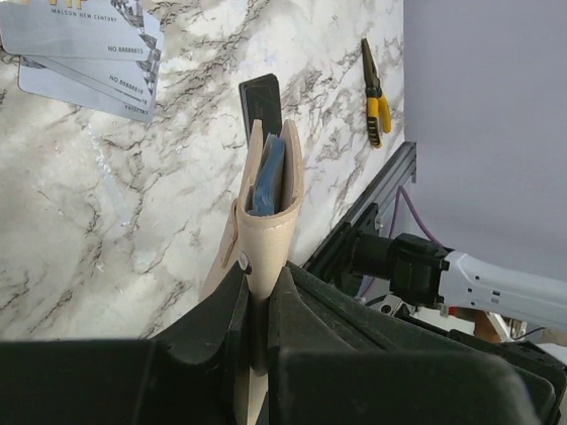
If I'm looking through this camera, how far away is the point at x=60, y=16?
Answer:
about 21.0 centimetres
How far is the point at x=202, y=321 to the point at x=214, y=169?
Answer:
about 25.5 centimetres
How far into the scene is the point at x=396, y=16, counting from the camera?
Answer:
about 62.9 centimetres
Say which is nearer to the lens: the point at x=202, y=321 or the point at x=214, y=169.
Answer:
the point at x=202, y=321
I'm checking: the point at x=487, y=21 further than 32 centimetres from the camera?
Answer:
yes
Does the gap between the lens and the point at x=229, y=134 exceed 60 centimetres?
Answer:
no
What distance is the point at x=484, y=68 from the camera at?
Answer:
about 65.7 centimetres
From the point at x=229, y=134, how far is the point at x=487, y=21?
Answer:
about 51.0 centimetres
